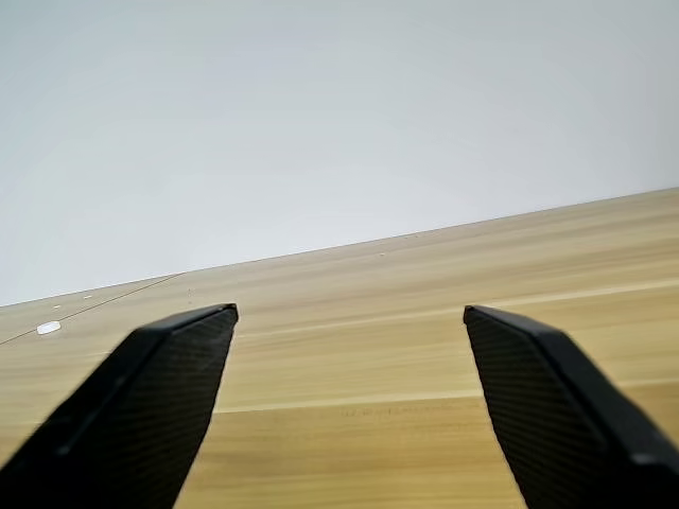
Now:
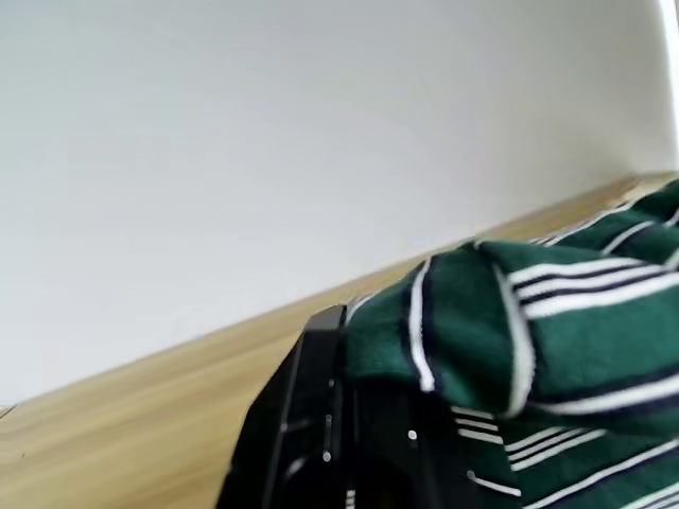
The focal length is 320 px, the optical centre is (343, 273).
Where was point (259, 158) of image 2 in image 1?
[390, 22]
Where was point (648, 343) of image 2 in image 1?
out of view
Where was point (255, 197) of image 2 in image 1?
[378, 64]
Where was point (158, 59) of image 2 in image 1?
out of view
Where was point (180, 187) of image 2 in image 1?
[318, 45]
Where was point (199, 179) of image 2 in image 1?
[334, 40]
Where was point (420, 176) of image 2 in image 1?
[556, 61]
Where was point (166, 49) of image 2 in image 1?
out of view
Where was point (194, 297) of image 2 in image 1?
[310, 155]
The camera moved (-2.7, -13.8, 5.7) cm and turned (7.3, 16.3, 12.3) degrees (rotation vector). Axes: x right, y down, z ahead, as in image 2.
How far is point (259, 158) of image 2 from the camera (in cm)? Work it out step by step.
Match in image 1: (390, 22)
Lens distortion: small
Without the rotation = (390, 22) rotated by (-7.3, -16.3, -12.3) degrees = (252, 83)
Disparity in y = 83 − 158 = -75 px
Pixels from centre = 83 − 273 = -190 px
Depth = (focal length × move down − pixels from centre × move ahead) / disparity = (320 × (-13.8) − (-190) × 5.7) / (-75) = (-4416 − (-1083)) / (-75) = -3333 / (-75) = 44.4 cm
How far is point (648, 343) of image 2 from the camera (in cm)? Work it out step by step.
Match in image 1: out of view, so can't triangulate
Depth by eye ≈ 6.3 cm
